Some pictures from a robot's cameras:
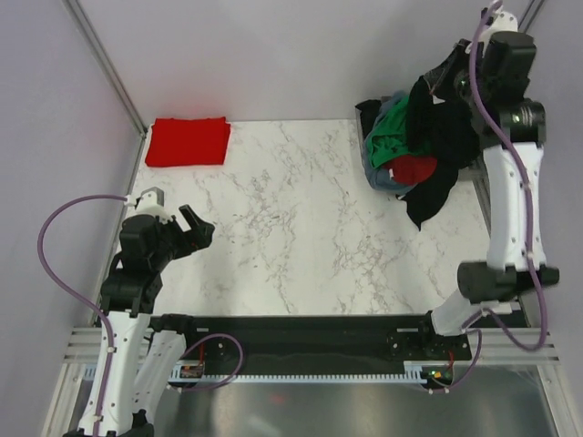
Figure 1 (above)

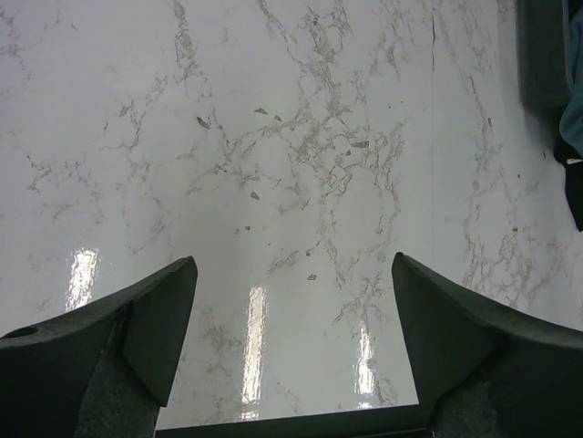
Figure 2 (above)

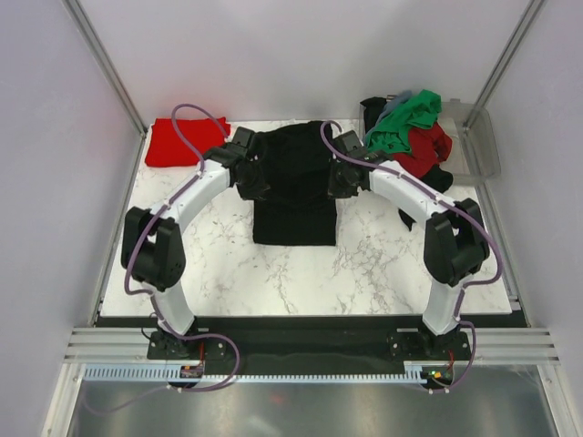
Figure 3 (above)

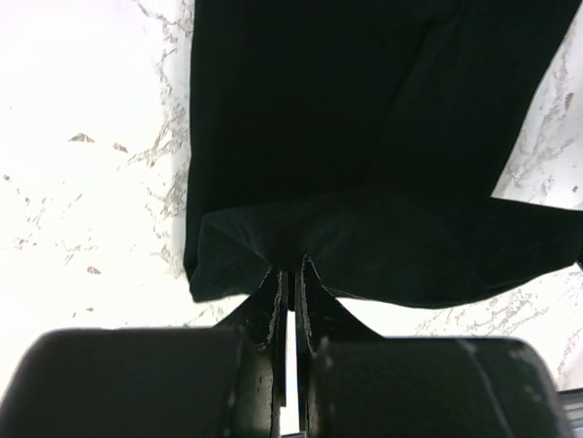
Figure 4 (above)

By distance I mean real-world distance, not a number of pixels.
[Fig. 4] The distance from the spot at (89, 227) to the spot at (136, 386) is 23.3 centimeters.
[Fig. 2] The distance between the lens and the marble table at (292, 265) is 37.2 centimeters.
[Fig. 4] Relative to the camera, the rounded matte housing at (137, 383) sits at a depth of 3.1 centimeters.
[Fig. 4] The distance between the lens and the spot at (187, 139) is 22.2 centimeters.
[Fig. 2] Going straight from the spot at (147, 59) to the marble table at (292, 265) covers 24.5 centimeters.
